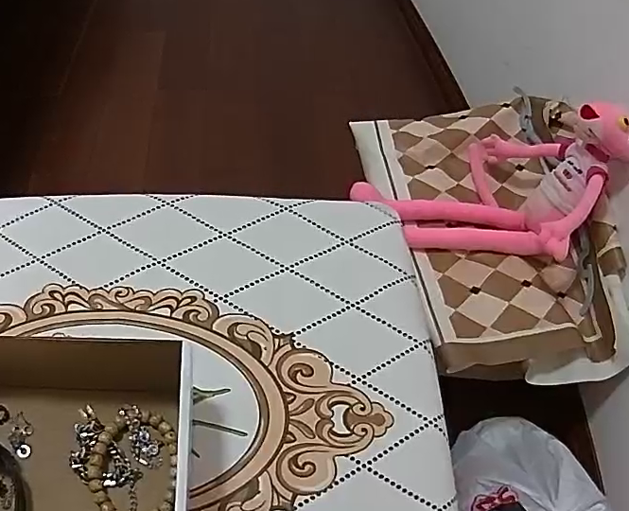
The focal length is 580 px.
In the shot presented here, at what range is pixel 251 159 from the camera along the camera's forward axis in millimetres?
1246

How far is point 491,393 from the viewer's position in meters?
0.897

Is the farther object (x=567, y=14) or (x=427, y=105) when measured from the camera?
(x=427, y=105)

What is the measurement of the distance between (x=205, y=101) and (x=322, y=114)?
0.917ft

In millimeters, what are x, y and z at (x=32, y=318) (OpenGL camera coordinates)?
(-221, -46, -421)

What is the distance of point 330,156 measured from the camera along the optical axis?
128.8 centimetres

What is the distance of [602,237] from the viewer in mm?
799

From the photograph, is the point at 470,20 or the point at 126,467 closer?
the point at 126,467

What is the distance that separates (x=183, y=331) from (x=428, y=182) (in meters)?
0.583

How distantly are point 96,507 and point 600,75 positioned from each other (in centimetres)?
90.4

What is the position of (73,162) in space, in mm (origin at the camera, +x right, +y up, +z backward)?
(-511, 213, -1175)

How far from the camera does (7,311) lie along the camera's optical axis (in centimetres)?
42.1

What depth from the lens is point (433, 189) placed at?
2.967 feet

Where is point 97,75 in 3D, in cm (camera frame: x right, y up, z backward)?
(-54.3, 48.4, -139.5)

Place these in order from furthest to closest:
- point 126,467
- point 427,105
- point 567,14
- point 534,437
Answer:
point 427,105, point 567,14, point 534,437, point 126,467

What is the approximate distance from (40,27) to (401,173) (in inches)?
50.27

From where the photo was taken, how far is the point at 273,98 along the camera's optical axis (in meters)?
1.401

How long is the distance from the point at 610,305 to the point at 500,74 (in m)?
0.613

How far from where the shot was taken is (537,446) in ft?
2.475

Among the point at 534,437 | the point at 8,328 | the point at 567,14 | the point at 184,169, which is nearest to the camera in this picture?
the point at 8,328

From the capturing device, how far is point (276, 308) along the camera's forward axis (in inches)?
18.09

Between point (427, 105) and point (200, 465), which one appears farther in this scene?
point (427, 105)

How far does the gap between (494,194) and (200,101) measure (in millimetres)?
762
